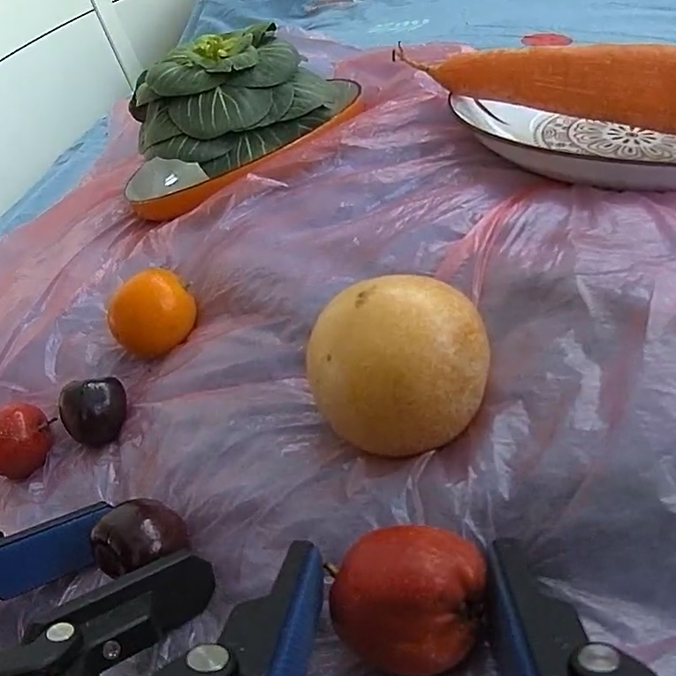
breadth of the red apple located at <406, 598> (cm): 3.1
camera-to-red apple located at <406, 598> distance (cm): 10.0
